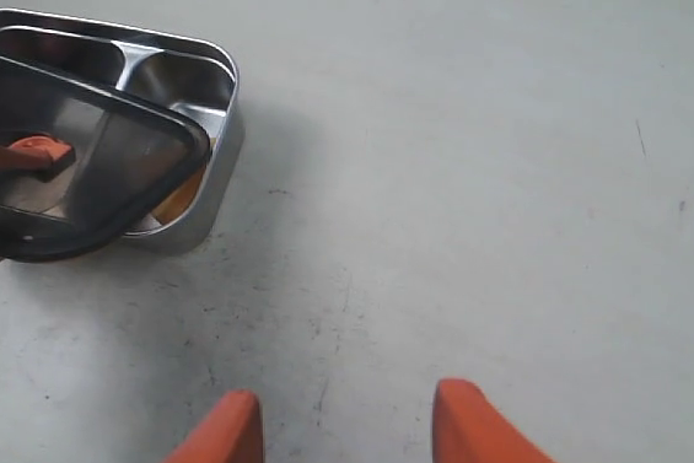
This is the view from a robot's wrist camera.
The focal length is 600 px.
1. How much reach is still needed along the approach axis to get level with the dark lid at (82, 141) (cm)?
27.6 centimetres
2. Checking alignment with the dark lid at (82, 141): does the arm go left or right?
left
